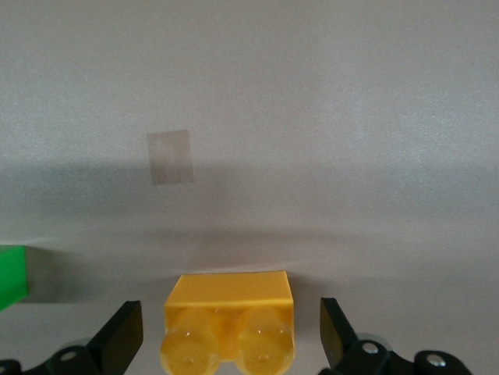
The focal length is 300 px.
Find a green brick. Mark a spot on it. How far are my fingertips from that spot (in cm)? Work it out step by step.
Where the fingertips would meet: pixel (232, 305), depth ≈ 16.4 cm
Green brick: pixel (12, 255), depth ≈ 16.6 cm
Ahead = object depth - fingertip depth = 16.6 - 16.4 = 0.2 cm
Right of the fingertips ≈ -12.2 cm
Down from the fingertips ≈ -2.6 cm
Straight-line distance = √(ahead² + right² + down²) = √(0.2² + (-12.2)² + (-2.6)²) = 12.5 cm
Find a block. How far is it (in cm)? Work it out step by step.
Position in the image: (222, 316)
Edges: (165, 323), (293, 323)
Size in the image = 293 - 165 = 128 px
Real size ≈ 6.2 cm
Depth = focal length · real size / size in the image = 300 · 6.2 / 128 = 14.5 cm
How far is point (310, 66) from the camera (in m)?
0.17
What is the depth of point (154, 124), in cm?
16.7
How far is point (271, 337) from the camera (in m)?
0.13
